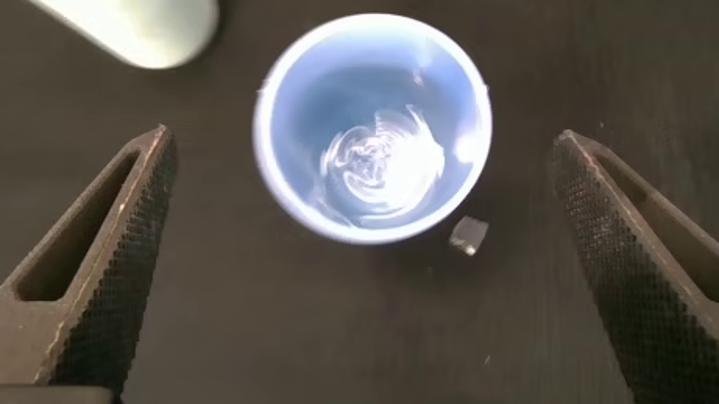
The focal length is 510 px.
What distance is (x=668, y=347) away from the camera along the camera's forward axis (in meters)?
0.085

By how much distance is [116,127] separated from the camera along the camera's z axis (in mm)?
287

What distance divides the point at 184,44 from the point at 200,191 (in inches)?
3.18

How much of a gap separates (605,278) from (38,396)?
98mm

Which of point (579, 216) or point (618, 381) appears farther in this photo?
point (618, 381)

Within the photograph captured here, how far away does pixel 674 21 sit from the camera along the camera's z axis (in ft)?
0.890

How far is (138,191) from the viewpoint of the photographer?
0.095m

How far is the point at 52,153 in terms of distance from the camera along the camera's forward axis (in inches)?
11.32

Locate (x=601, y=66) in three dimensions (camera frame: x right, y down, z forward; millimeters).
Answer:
(126, -71, 270)

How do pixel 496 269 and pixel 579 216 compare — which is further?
pixel 496 269

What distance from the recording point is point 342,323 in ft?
0.863

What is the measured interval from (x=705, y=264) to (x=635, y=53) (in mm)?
218

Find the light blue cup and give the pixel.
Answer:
(371, 127)

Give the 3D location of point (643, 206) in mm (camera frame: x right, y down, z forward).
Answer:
(54, 1, 102)

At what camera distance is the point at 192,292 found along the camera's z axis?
0.271 m

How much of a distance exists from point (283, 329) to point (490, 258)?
11.2 cm

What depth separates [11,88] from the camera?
0.296m
